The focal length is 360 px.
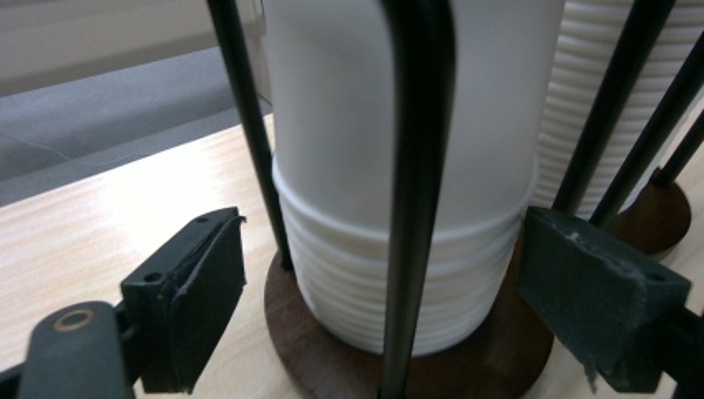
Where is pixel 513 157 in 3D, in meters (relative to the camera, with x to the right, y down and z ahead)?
(0.035, -0.009, 0.077)

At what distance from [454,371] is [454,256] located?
0.047 meters

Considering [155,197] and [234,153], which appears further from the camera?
[234,153]

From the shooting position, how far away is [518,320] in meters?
0.123

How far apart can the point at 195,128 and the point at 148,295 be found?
5.210ft

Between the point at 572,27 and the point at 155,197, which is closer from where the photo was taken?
the point at 572,27

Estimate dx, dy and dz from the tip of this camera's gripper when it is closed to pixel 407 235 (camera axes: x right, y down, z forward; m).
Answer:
(-0.002, -0.002, -0.063)

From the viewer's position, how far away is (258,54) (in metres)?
1.429

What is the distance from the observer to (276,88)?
0.224ft

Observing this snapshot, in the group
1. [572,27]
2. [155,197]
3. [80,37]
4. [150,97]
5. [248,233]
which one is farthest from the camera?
[150,97]

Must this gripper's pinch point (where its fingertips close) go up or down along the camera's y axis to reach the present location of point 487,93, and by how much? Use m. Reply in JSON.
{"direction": "up", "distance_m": 0.026}

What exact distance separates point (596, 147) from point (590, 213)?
6.9 cm

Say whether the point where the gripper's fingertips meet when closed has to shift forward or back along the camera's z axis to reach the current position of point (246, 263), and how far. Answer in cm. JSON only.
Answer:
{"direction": "forward", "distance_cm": 4.6}

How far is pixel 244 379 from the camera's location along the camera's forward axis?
12.1cm

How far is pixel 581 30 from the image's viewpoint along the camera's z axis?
0.113m

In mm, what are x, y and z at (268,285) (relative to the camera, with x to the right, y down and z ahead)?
(-32, 32, 136)

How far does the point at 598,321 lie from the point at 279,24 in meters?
0.082

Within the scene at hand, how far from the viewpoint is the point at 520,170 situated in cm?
7.9

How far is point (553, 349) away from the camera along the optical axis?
0.124 m

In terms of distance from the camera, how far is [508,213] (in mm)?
85

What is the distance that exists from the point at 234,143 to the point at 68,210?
0.097 meters

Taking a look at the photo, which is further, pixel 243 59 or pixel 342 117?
pixel 243 59

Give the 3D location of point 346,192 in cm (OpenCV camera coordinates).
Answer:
(-0.1, -0.2, 7.8)

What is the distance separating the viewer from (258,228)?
0.176 meters

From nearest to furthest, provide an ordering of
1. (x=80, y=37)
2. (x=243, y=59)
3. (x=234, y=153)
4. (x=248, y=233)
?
1. (x=243, y=59)
2. (x=248, y=233)
3. (x=234, y=153)
4. (x=80, y=37)

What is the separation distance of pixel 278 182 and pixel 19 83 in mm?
1486

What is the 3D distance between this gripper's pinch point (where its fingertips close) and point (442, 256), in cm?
3.2
